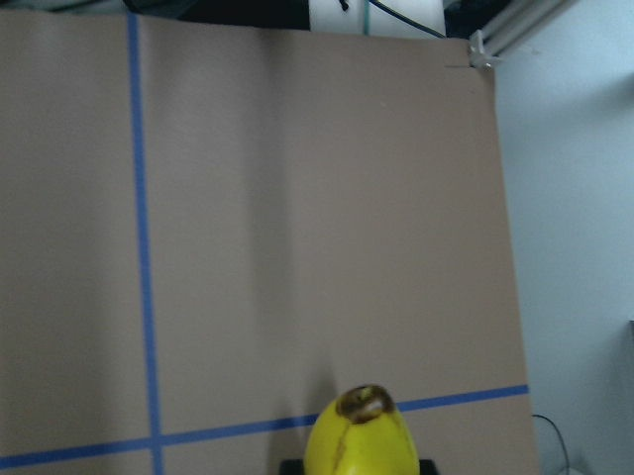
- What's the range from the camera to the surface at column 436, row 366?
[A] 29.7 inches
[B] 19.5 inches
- [B]
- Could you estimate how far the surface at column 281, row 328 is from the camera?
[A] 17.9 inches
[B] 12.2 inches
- [A]
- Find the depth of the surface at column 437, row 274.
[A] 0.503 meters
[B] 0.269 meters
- [A]
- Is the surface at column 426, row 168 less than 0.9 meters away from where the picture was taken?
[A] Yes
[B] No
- [A]
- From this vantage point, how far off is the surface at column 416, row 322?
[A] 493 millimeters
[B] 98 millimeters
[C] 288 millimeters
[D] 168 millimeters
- [A]
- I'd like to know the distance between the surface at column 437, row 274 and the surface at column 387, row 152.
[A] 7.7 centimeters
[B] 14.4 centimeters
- [B]
